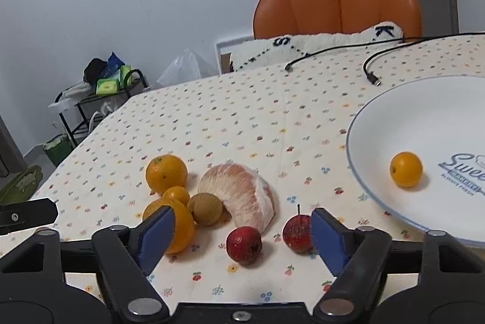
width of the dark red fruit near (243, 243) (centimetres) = 2.4
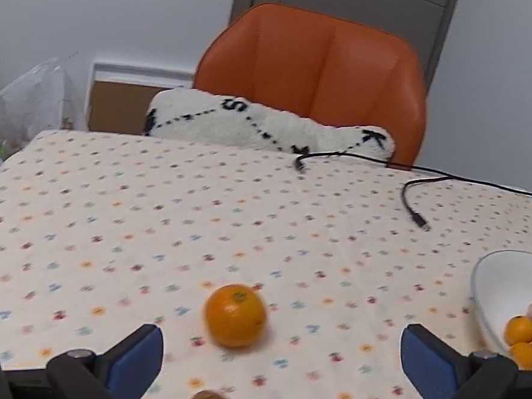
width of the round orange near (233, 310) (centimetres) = 3.6
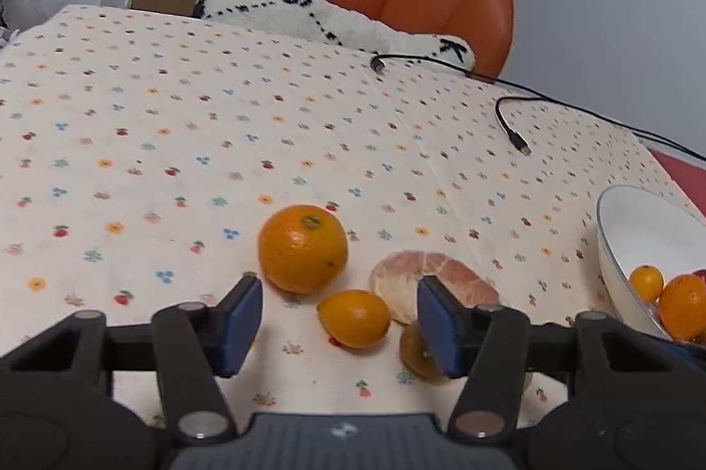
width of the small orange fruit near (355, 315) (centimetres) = 2.7
